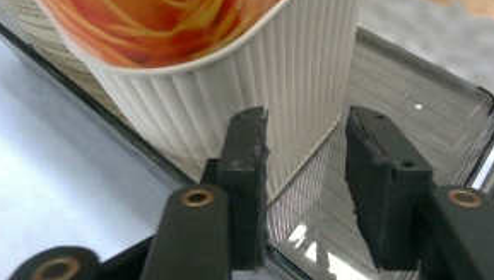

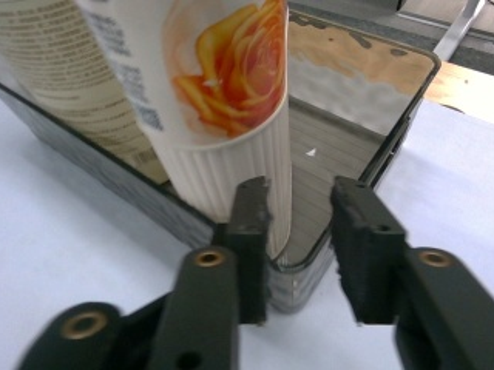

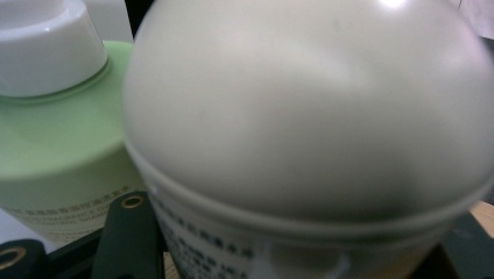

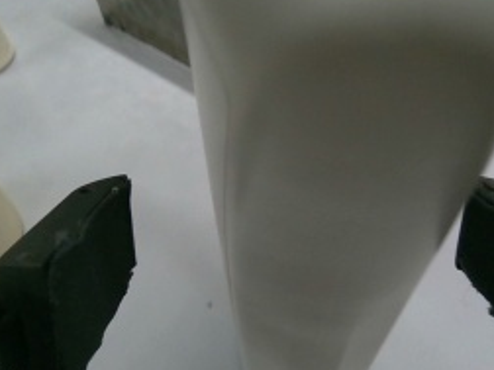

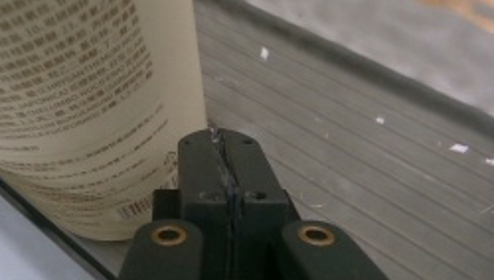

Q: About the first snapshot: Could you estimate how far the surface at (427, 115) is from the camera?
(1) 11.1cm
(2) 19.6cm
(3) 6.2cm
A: (2)
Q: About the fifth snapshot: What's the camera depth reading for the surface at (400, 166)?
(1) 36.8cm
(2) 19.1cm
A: (2)
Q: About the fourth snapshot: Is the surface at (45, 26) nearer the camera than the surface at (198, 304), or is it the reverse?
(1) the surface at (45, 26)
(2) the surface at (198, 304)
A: (2)
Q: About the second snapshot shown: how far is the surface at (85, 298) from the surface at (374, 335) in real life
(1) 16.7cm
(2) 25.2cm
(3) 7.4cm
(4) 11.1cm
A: (1)
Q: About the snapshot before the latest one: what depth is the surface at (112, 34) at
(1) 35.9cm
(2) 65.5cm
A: (1)
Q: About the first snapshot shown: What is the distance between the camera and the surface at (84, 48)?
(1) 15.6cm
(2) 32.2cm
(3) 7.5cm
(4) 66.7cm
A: (3)
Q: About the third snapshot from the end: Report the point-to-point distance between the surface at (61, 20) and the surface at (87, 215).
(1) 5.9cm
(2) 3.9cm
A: (1)
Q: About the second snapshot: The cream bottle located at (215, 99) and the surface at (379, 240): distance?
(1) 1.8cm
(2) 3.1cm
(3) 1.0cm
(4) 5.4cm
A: (4)
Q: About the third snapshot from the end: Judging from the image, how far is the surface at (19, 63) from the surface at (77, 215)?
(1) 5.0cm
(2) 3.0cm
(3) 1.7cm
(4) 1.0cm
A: (1)
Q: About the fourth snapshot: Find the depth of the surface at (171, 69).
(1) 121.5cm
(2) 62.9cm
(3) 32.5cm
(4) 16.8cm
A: (3)
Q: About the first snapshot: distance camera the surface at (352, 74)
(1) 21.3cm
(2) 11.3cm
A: (1)
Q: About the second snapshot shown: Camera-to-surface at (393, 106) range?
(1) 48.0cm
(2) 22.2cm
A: (2)
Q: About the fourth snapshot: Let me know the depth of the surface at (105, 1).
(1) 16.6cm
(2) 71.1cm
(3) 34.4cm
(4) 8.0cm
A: (3)
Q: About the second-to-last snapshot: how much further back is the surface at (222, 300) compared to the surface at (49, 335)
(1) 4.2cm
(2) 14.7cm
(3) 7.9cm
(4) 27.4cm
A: (2)
